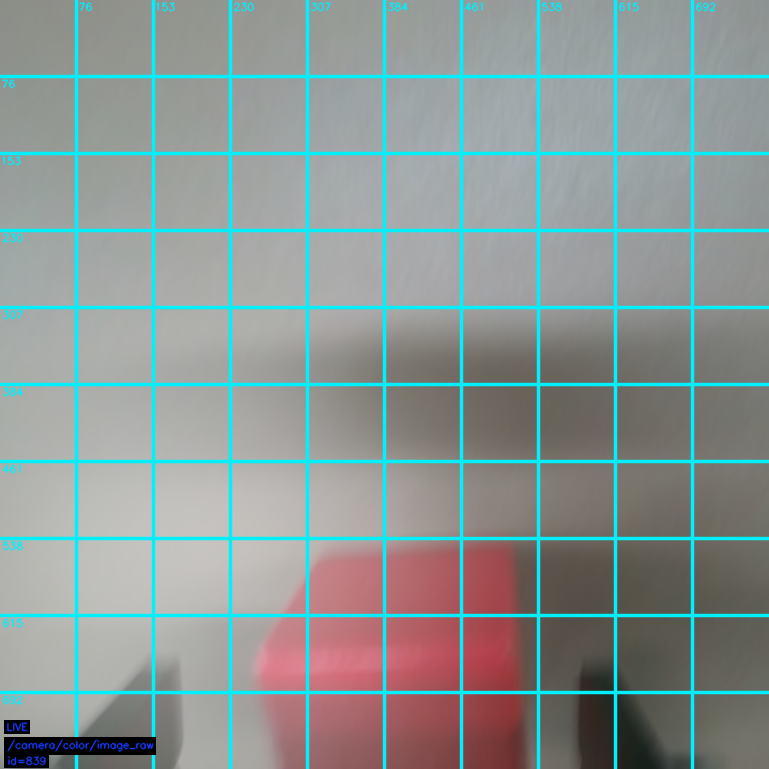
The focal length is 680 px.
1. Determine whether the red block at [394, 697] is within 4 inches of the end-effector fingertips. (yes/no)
Yes
